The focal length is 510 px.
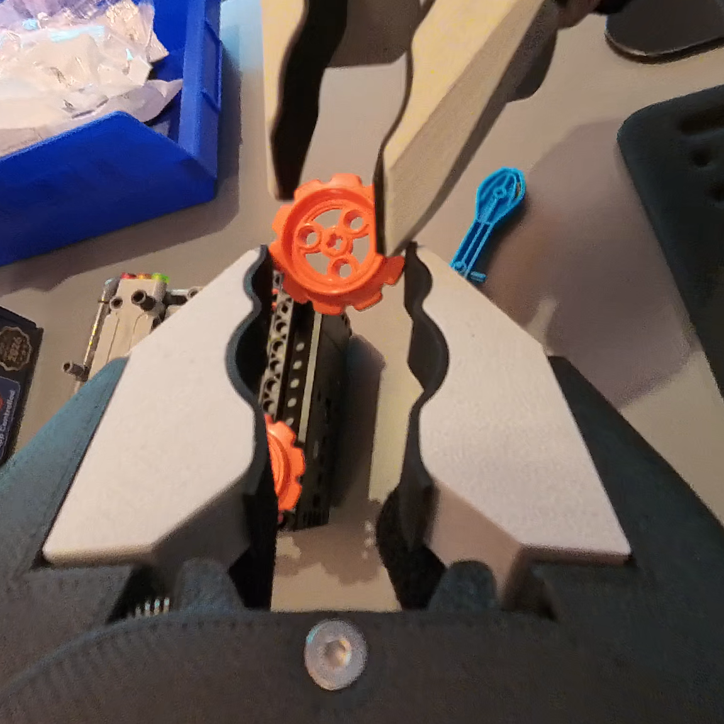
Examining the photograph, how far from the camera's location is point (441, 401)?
0.085 meters

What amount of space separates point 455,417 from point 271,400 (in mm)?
127

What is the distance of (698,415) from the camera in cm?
23.3

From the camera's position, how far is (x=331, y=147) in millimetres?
338

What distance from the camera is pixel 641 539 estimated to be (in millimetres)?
68

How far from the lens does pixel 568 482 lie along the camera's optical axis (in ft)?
0.243

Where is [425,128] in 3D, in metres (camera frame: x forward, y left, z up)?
(0.105, -0.014, 0.052)

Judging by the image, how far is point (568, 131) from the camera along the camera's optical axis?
29.0 cm

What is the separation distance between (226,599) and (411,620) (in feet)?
0.068

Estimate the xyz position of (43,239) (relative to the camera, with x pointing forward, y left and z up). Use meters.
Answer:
(0.371, 0.247, 0.097)

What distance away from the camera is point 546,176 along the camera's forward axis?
0.940ft

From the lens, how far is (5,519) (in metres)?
0.066

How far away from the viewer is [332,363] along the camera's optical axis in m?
0.245

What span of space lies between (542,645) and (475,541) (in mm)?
16

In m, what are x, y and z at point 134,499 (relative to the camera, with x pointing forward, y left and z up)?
(0.069, 0.031, -0.018)
